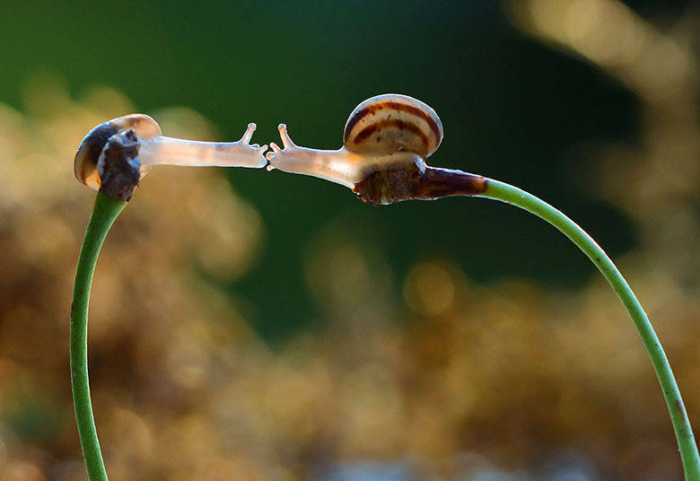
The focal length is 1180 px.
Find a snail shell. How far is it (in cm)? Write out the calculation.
Pixel: (393, 126)
Opposite edges: (345, 126), (441, 126)
Apparent span = 441 - 345 = 96 px
True span ≈ 1.1 cm
Depth = focal length × true span / apparent span = 1180 × 1.1 / 96 = 13.5 cm
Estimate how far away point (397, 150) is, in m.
0.14
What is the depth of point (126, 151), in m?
0.14
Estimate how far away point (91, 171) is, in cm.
13.6
